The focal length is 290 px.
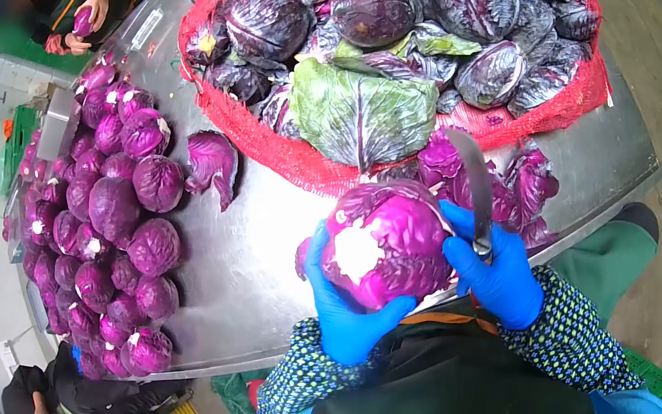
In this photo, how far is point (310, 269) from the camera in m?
0.264

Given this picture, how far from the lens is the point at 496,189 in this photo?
40.5 centimetres

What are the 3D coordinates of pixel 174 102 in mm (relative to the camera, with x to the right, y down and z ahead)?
(-392, -249, 605)

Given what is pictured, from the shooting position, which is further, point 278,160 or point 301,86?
point 278,160

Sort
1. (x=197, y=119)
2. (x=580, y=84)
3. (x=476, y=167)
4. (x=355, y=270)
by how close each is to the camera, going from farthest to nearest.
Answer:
1. (x=197, y=119)
2. (x=580, y=84)
3. (x=355, y=270)
4. (x=476, y=167)

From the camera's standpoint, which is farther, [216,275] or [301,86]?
[216,275]

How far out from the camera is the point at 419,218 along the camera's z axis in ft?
0.721

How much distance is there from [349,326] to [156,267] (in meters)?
0.452

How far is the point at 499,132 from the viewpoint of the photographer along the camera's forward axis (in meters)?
0.353

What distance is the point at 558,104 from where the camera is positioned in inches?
11.54

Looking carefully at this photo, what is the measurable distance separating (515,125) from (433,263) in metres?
0.265

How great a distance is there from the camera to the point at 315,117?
1.220 ft

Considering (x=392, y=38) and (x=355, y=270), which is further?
(x=392, y=38)

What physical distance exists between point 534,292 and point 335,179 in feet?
1.034

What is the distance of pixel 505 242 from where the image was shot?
0.207m

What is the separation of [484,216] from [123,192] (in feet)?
1.908

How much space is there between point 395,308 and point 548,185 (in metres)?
0.371

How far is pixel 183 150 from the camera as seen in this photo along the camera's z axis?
588mm

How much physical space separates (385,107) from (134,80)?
2.555ft

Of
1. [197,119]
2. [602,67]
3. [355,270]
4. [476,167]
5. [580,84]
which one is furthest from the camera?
[197,119]

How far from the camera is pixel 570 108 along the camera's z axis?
29.5 cm

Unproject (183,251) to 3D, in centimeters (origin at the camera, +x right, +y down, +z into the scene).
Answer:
(-33.8, 10.3, 59.6)

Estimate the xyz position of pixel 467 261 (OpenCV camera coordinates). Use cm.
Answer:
(10.7, 4.4, 20.8)
